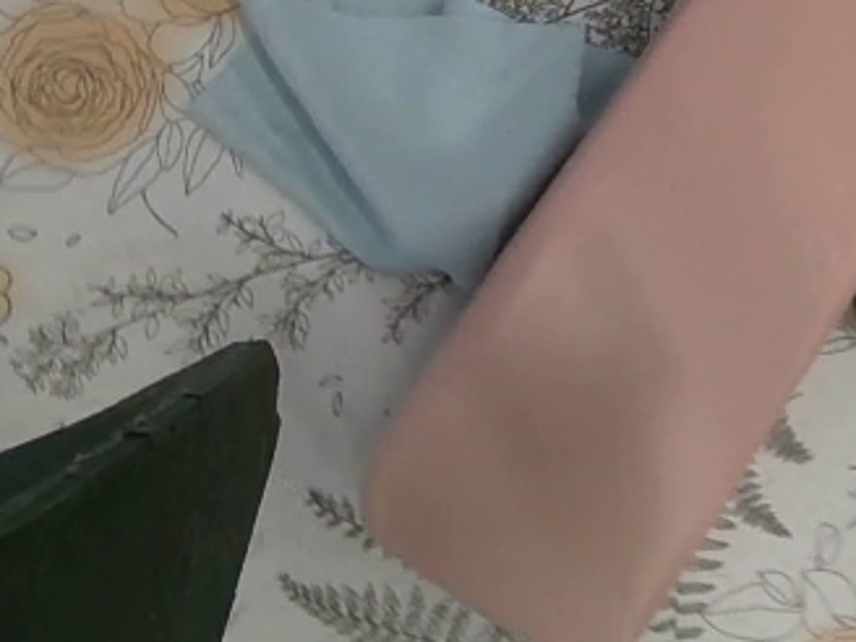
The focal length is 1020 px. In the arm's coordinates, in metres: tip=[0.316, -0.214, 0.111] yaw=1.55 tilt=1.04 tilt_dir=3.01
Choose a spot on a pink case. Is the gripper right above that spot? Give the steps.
Pink case: at (572, 439)
Spot straight below the gripper: (514, 382)
Offset right in the image: about 0.012 m
Offset up in the image: about -0.011 m
Image right, in the arm's axes = (cos(yaw), sin(yaw)) = (cos(1.55), sin(1.55)) = (0.021, 1.000)
Image up, in the arm's axes = (-sin(yaw), cos(yaw)) = (-1.000, 0.021)
Move = offset right * image right + offset up * image up = 0.012 * (0.021, 1.000) + (-0.011) * (-1.000, 0.021) = (0.011, 0.012) m
Target = tip + move = (0.316, -0.214) + (0.011, 0.012) = (0.327, -0.202) m
Length of the move = sqrt(0.011^2 + 0.012^2) = 0.016 m
Lined up (within 0.02 m)? 0.016 < 0.02, so yes
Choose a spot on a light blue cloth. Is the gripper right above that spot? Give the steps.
Light blue cloth: at (411, 113)
Spot straight below the gripper: (514, 382)
Offset right in the image: about -0.023 m
Offset up in the image: about 0.061 m
Image right, in the arm's axes = (cos(yaw), sin(yaw)) = (cos(1.55), sin(1.55)) = (0.021, 1.000)
Image up, in the arm's axes = (-sin(yaw), cos(yaw)) = (-1.000, 0.021)
Move = offset right * image right + offset up * image up = -0.023 * (0.021, 1.000) + 0.061 * (-1.000, 0.021) = (-0.061, -0.022) m
Target = tip + move = (0.316, -0.214) + (-0.061, -0.022) = (0.255, -0.236) m
Length of the move = sqrt((-0.061)^2 + (-0.022)^2) = 0.065 m
Lined up (within 0.02 m)? 0.065 >= 0.02, so no
